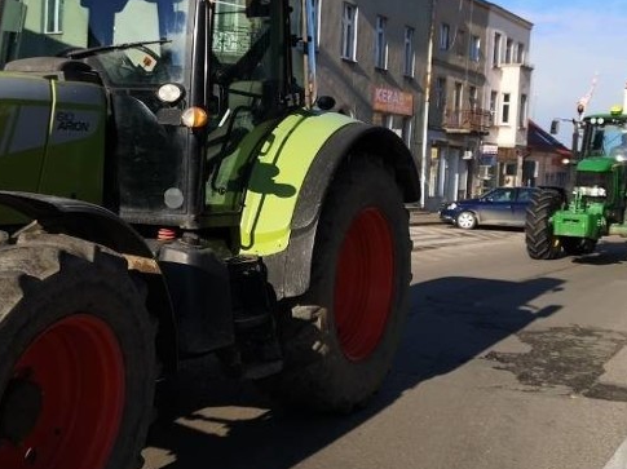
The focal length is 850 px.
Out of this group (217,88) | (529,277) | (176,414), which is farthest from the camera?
(529,277)

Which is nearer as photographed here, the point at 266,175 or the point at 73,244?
the point at 73,244

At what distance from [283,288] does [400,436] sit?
1257 mm

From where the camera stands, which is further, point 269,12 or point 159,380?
point 269,12

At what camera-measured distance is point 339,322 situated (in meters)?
5.34

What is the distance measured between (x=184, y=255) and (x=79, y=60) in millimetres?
1108

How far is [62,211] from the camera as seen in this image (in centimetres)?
303

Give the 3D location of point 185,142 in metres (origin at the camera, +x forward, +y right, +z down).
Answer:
(3.98, -0.60, -0.43)

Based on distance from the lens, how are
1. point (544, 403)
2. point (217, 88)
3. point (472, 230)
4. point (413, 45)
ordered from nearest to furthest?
point (217, 88), point (544, 403), point (472, 230), point (413, 45)

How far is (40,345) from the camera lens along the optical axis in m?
3.01

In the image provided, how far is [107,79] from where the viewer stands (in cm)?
405

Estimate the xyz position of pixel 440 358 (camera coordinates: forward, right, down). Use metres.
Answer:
(7.03, 1.03, 1.01)

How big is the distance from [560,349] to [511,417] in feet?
7.59

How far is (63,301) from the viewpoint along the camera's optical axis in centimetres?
281

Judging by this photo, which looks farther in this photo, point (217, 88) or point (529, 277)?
point (529, 277)

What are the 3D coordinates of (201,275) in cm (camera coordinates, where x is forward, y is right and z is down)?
(375, -49, 18)

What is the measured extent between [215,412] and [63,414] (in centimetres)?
203

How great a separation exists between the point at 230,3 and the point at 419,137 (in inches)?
1125

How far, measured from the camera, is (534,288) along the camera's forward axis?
11.5 metres

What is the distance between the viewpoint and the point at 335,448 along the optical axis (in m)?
4.68

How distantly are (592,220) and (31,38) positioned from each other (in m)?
11.7

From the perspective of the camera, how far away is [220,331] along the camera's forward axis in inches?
150

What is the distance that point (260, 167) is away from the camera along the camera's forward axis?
458cm
